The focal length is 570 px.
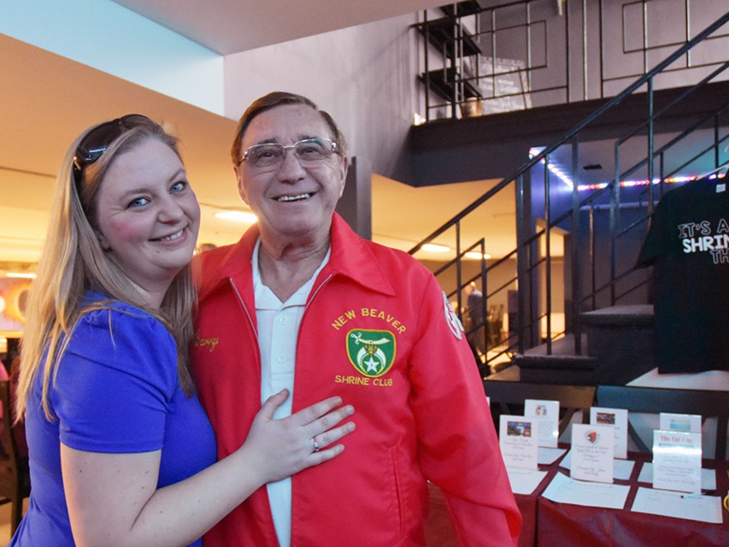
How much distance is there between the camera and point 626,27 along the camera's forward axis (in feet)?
27.7

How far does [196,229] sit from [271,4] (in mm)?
1750

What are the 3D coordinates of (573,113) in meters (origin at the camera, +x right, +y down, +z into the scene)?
(1.81, -1.39, 5.02)

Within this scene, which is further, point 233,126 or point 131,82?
point 233,126

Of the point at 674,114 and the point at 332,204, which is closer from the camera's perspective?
the point at 332,204

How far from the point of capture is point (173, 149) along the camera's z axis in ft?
3.96

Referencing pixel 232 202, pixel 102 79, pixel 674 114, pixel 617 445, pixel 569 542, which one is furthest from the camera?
pixel 232 202

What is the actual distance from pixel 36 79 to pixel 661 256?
304cm

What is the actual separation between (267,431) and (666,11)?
9203 millimetres

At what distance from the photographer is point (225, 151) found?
4.09 m

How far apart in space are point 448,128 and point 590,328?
10.2 feet

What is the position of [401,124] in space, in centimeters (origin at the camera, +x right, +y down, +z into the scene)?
(37, -149, 575)

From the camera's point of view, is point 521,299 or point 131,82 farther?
point 521,299

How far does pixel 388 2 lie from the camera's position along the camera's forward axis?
255 cm

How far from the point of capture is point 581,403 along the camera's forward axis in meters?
2.56

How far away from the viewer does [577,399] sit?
8.47ft

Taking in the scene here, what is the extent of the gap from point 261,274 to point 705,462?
5.83 ft

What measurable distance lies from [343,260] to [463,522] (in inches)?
24.3

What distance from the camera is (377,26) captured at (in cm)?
563

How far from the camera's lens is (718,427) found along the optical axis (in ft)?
7.45

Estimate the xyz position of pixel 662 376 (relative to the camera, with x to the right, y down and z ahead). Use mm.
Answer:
(1445, 500, 2818)

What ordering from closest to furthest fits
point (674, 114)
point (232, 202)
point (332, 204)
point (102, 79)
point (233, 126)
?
point (332, 204)
point (102, 79)
point (233, 126)
point (674, 114)
point (232, 202)

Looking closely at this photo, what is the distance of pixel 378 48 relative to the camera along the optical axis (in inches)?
220
